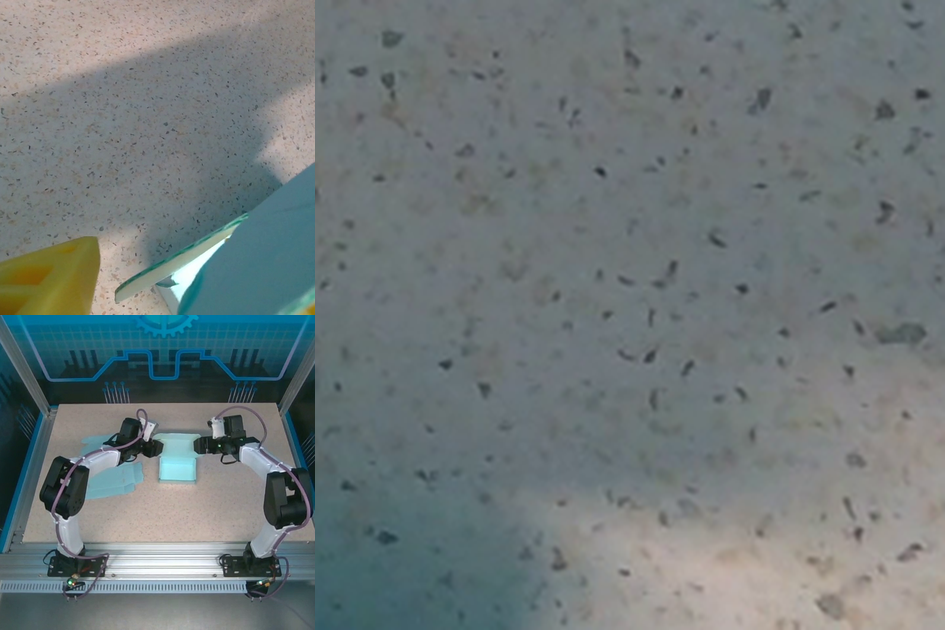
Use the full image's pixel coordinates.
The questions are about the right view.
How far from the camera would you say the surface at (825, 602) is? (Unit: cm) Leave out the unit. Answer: 20.4
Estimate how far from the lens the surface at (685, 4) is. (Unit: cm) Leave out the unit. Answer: 23.1
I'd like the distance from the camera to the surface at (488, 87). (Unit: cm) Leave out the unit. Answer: 23.4
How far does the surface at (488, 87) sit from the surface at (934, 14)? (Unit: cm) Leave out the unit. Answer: 7.9
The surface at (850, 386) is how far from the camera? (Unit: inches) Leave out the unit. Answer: 8.3
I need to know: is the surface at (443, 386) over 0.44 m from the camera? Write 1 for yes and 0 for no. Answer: 0
